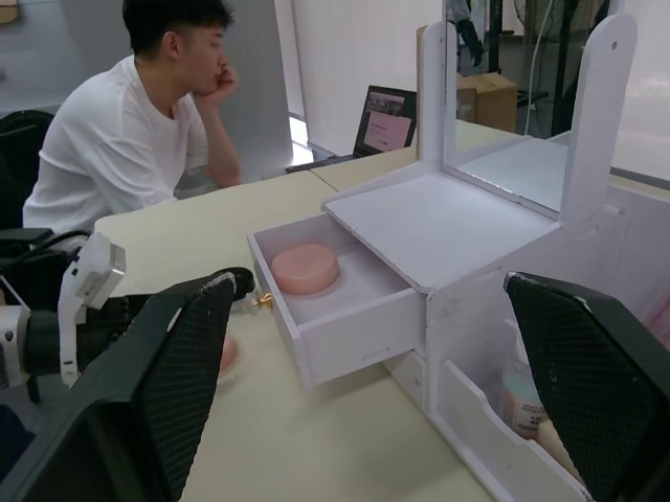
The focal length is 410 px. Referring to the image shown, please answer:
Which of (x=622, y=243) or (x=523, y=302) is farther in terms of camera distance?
(x=622, y=243)

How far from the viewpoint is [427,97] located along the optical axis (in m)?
0.374

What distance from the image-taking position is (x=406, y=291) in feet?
0.858

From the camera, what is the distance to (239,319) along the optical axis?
0.427 meters

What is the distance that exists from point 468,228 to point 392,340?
3.84 inches

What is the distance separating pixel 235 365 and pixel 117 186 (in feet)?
2.175

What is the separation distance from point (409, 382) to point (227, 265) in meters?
0.296

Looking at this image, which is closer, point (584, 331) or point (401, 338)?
point (584, 331)

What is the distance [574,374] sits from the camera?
0.076m

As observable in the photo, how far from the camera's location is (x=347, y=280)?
0.347m

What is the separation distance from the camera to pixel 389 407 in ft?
1.037

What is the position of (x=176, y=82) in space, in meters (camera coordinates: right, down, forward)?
(-0.353, -0.364, 0.907)

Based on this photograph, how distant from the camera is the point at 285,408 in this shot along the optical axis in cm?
32.6

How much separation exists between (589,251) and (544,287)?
26.3 cm

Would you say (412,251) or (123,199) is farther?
(123,199)

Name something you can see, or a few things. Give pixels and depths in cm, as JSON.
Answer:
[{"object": "person", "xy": [136, 115], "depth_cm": 88.5}]

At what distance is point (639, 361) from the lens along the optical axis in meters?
0.062

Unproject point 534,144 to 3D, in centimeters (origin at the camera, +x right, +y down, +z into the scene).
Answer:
(19.3, -9.9, 40.0)
